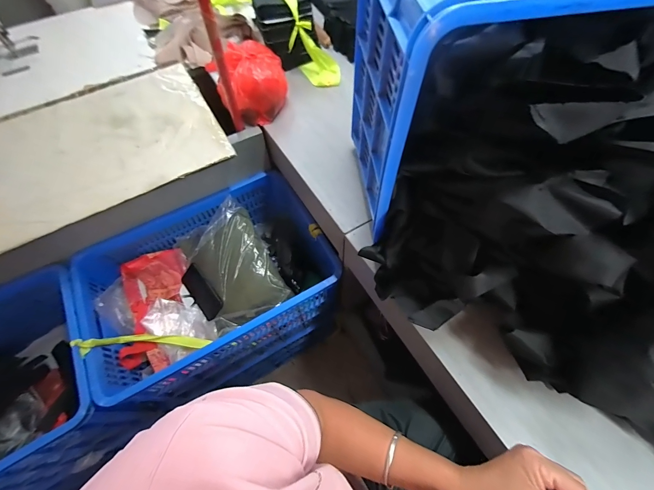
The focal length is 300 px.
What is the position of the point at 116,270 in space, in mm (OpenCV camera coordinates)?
(-585, 71, 828)

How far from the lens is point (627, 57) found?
29.4 centimetres

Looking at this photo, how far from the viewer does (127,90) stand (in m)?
0.867

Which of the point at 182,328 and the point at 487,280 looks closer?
the point at 487,280

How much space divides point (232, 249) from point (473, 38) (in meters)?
0.721

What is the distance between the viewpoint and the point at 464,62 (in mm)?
327

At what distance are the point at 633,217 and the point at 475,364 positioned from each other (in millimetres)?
310

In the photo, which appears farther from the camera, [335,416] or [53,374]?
[53,374]

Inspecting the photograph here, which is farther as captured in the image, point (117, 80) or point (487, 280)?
point (117, 80)

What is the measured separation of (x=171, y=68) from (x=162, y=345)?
819 millimetres

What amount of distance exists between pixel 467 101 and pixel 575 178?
145 millimetres

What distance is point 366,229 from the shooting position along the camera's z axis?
0.635m

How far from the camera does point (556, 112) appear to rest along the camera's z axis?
280 millimetres

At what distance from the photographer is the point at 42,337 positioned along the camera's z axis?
0.883 m

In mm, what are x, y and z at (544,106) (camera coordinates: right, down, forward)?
(204, -131, 281)

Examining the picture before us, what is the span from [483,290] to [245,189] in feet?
2.326

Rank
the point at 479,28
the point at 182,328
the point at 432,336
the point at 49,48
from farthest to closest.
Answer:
the point at 49,48 → the point at 182,328 → the point at 432,336 → the point at 479,28

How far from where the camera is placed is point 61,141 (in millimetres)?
758

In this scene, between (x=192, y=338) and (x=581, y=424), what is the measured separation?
0.858m

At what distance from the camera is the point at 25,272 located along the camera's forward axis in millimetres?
726

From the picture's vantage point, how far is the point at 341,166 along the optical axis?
0.757 meters

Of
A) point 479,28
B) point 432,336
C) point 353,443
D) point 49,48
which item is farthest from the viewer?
point 49,48

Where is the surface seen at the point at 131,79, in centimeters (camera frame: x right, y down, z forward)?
(-58.1, -49.1, 88.6)
